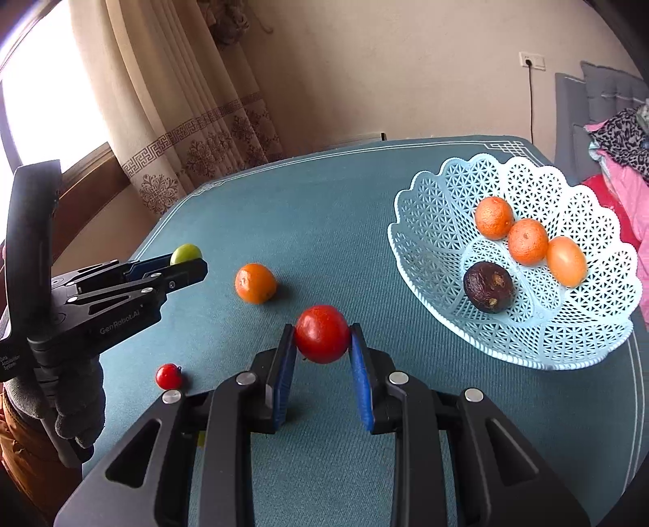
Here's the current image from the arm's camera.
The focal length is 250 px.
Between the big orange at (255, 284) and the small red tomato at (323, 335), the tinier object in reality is the small red tomato.
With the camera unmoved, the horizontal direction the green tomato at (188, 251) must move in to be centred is right.
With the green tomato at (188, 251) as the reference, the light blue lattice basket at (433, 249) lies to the right in the picture.
